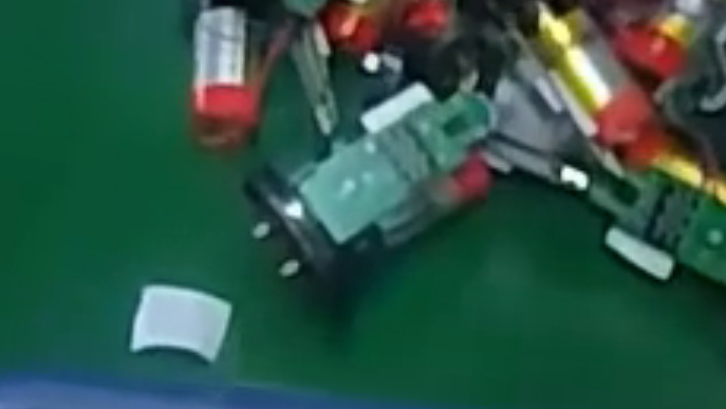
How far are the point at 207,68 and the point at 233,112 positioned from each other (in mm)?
12

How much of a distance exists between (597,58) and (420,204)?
4.9 centimetres

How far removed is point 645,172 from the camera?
378 millimetres

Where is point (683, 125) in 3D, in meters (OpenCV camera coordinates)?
(0.068, -0.017, 0.386)

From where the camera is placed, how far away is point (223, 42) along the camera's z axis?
396mm

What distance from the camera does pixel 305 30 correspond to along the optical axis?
15.58 inches

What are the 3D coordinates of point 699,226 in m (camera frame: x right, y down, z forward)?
(0.068, 0.005, 0.368)

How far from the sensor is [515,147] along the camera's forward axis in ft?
1.281

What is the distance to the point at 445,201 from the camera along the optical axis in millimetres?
376

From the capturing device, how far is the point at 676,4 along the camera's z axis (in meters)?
0.385

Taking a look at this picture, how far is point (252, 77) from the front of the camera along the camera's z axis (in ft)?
1.304

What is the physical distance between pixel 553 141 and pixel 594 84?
0.023 m

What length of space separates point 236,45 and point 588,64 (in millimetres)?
78

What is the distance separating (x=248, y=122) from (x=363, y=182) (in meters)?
0.037

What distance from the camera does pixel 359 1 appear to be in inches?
15.59

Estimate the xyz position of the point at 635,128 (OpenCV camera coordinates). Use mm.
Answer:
(57, -16, 380)

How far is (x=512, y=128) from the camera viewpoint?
391 mm
